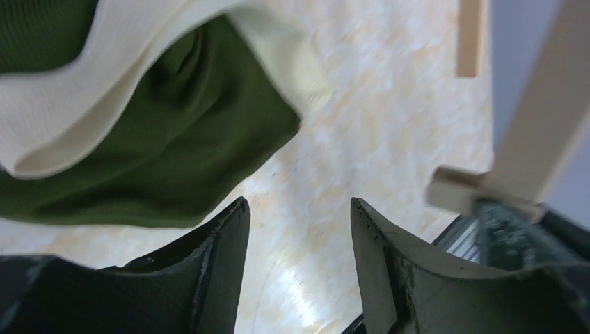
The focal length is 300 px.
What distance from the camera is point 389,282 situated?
84mm

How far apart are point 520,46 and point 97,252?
565 millimetres

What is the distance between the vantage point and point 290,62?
234 millimetres

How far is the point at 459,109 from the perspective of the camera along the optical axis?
38.9 centimetres

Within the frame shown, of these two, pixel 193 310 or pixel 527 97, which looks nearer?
pixel 193 310

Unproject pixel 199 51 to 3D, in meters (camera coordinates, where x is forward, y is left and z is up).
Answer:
(0.182, 0.061, 0.070)

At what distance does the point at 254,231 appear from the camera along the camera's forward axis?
248 millimetres

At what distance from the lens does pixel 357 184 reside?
308 millimetres

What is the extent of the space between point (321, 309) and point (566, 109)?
0.904 ft

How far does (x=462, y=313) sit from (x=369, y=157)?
26.2 centimetres

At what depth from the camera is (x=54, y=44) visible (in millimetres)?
124

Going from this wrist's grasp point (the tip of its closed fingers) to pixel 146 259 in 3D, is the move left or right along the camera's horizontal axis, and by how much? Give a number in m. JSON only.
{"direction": "left", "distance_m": 0.039}

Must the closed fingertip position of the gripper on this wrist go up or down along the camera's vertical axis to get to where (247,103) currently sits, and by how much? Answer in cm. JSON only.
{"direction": "up", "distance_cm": 6.5}

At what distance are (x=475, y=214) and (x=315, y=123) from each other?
0.463 ft

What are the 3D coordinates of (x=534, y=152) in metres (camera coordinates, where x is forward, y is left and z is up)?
(0.140, -0.110, 0.007)

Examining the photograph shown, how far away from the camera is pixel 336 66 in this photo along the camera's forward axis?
0.852 ft

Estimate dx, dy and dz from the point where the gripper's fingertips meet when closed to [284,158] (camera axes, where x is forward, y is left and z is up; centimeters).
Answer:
(10.0, 1.3, 2.7)

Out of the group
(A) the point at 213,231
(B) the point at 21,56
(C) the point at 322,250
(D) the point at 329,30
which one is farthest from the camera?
(C) the point at 322,250

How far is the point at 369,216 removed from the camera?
0.115m

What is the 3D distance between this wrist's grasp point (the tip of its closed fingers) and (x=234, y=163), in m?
0.090

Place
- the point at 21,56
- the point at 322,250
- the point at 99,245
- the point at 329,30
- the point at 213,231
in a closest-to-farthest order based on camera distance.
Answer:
the point at 213,231, the point at 21,56, the point at 99,245, the point at 329,30, the point at 322,250

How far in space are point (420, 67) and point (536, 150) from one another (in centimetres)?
21.3

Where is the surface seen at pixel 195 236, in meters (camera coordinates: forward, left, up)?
(0.095, 0.033, -0.022)

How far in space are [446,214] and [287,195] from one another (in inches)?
11.09

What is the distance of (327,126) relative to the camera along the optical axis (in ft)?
0.881

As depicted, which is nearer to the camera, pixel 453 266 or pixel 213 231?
pixel 453 266

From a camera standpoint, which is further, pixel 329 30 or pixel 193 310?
pixel 329 30
